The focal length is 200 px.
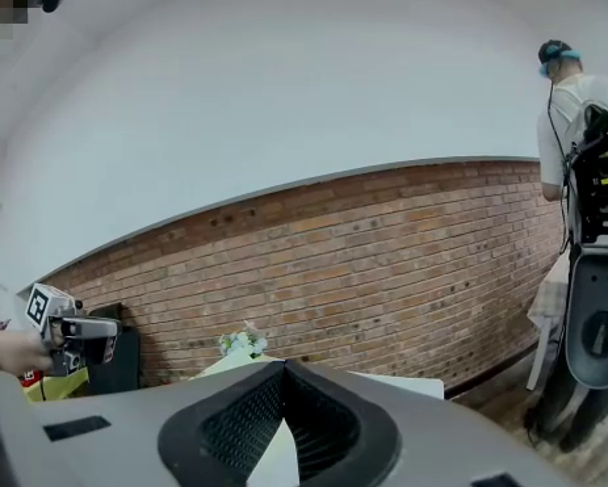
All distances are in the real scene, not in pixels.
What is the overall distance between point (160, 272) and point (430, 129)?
1473 mm

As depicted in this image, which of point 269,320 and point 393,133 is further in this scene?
point 269,320

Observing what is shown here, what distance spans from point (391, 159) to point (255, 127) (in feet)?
1.86

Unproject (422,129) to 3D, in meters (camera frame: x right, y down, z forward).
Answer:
(0.524, -0.510, 0.767)

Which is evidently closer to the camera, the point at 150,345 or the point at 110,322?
the point at 110,322

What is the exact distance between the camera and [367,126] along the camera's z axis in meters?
0.76

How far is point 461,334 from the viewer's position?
36.46 inches

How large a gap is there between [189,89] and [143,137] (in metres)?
0.31

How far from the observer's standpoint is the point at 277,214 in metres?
0.89

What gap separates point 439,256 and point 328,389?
1.08 meters

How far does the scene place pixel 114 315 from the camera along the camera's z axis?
803 mm

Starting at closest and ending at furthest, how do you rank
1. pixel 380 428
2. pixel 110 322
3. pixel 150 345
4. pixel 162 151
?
1. pixel 380 428
2. pixel 110 322
3. pixel 162 151
4. pixel 150 345

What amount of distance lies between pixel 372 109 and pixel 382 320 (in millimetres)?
966

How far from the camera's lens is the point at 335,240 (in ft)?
2.95

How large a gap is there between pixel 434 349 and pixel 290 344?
31.74 inches

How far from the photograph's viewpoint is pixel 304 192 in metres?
0.89

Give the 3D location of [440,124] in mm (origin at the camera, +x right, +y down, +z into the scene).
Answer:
(633, -560, 769)

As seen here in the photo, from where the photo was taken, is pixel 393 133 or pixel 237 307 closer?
pixel 393 133

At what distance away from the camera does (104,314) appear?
79.4cm

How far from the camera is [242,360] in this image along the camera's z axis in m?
0.52

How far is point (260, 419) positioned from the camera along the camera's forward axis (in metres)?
0.07

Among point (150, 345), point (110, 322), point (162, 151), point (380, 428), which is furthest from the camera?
point (150, 345)

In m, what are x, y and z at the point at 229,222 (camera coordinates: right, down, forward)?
(-0.347, -0.102, 0.886)
